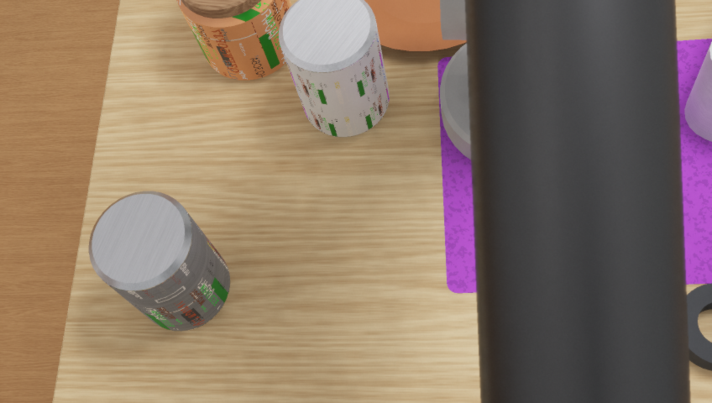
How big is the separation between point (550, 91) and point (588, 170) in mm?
27

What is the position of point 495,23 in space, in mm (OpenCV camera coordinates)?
(45, -58, 287)

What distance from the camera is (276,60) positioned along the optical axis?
2.509ft

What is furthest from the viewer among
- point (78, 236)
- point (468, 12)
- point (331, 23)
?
point (78, 236)

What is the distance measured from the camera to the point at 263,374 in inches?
26.55

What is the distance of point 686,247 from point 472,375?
0.189 meters

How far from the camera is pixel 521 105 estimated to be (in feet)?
0.919

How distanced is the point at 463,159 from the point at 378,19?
15.1 centimetres

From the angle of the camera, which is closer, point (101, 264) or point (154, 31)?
point (101, 264)

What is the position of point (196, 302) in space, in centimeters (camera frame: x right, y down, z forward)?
(-11.7, 7.4, 65.5)

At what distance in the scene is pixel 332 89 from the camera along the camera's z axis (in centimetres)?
67.2

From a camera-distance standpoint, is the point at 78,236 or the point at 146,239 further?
the point at 78,236

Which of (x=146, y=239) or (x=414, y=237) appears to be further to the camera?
(x=414, y=237)

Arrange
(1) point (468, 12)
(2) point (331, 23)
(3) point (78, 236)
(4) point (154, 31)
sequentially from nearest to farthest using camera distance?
1. (1) point (468, 12)
2. (2) point (331, 23)
3. (4) point (154, 31)
4. (3) point (78, 236)

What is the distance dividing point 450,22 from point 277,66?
0.820 ft

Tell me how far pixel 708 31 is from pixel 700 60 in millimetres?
30

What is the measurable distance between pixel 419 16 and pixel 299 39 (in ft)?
0.528

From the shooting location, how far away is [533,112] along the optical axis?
278 mm

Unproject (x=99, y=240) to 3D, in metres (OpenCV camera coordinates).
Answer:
(-0.177, 0.027, 0.614)

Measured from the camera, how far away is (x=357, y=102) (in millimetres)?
696

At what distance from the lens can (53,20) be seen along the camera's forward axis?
2.010 meters

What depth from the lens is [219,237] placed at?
2.379 ft

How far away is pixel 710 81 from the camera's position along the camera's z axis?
0.645 m
